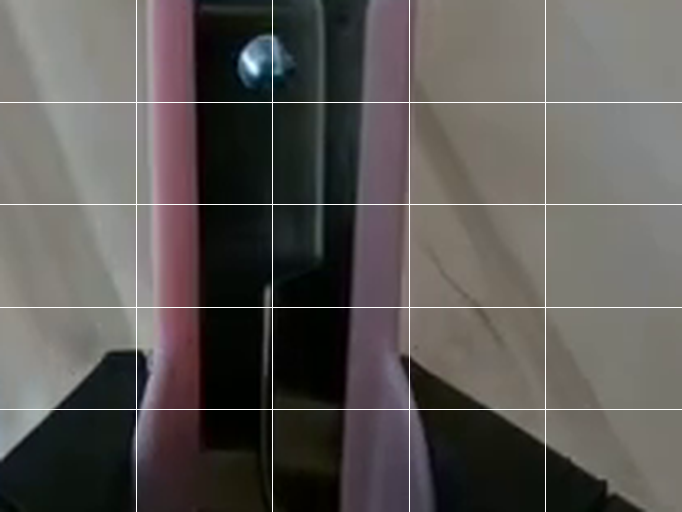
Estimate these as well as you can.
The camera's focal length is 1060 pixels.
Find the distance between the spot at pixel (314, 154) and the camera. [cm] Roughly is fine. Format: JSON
{"result_cm": 9}

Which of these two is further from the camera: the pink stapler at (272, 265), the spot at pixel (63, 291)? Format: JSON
{"result": "spot at pixel (63, 291)"}

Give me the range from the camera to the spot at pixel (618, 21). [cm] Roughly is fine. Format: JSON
{"result_cm": 21}

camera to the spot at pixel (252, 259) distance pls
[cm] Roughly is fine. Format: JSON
{"result_cm": 9}

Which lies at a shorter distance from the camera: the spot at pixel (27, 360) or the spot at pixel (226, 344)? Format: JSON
{"result": "spot at pixel (226, 344)"}

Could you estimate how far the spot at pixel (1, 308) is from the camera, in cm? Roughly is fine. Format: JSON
{"result_cm": 29}

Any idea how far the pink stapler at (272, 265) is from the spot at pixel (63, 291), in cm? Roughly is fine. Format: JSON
{"result_cm": 20}

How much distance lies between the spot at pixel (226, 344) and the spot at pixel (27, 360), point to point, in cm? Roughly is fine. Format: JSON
{"result_cm": 21}

